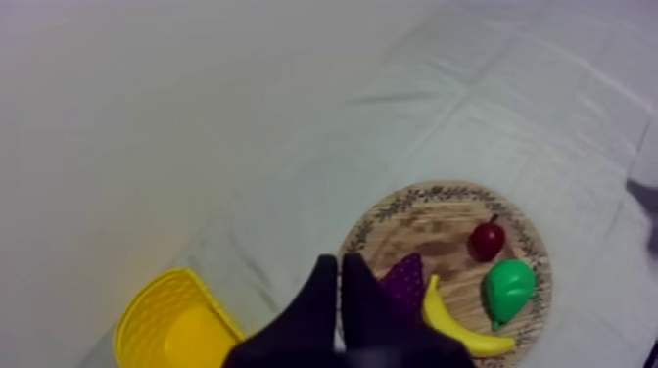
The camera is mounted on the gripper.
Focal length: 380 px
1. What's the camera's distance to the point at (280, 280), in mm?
Estimated at 591 mm.
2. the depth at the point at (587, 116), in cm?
It's about 59.2 cm away.
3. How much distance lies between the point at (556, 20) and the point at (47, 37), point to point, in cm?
It comes to 99.8 cm.
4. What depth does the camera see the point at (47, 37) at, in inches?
Roughly 13.0 in.
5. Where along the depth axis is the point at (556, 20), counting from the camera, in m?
It's about 0.730 m away.
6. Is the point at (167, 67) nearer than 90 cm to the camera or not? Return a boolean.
True
